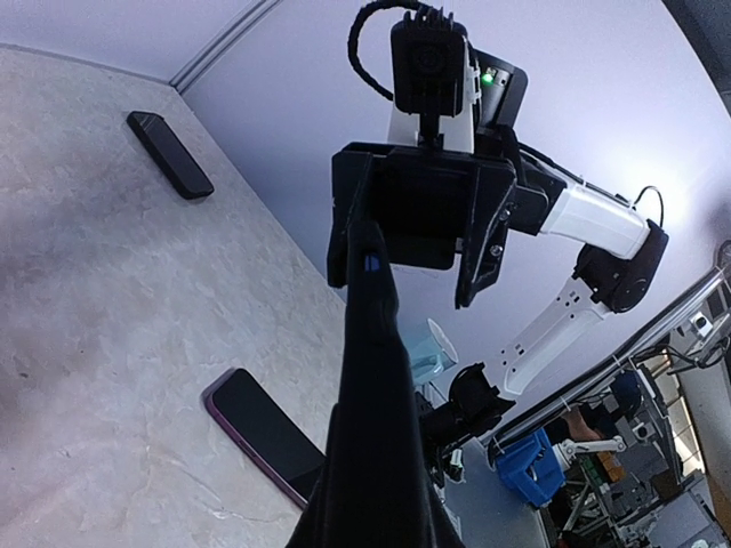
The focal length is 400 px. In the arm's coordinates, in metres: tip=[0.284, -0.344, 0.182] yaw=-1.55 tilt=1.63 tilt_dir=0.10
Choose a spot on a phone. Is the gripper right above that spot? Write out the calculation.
Phone: at (237, 402)
Spot straight below the gripper: below the image
Error right in the image ≈ 0.025 m
Error up in the image ≈ 0.185 m
Image right, in the arm's axes = (cos(yaw), sin(yaw)) = (cos(-1.55), sin(-1.55)) = (0.021, -1.000)
Image up, in the arm's axes = (-sin(yaw), cos(yaw)) = (1.000, 0.021)
Move = error right × image right + error up × image up = 0.025 × (0.021, -1.000) + 0.185 × (1.000, 0.021) = (0.186, -0.021) m
Goal = tip + move = (0.284, -0.344) + (0.186, -0.021) = (0.470, -0.365) m
Distance to move = √(0.186² + (-0.021)²) = 0.187 m
Lined up (within 0.02 m)? 0.187 ≥ 0.02, so no
